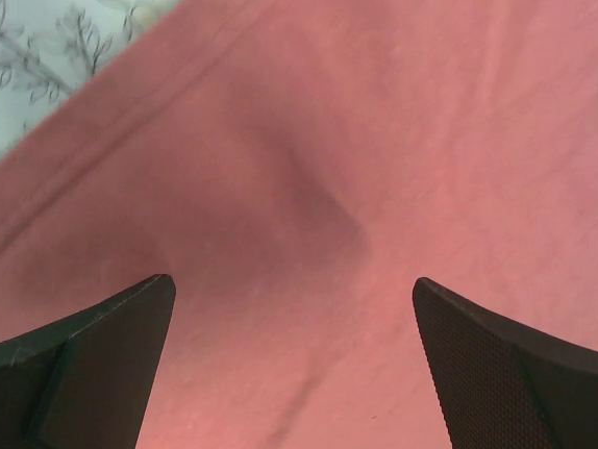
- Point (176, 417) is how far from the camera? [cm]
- ~17.5 cm.
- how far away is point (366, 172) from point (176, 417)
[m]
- ~0.133 m.
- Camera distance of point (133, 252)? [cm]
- ~14.8 cm.
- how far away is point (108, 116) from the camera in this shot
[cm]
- ~13.2 cm.
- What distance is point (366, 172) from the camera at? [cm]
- ~16.7 cm.
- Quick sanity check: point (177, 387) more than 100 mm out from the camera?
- Yes.
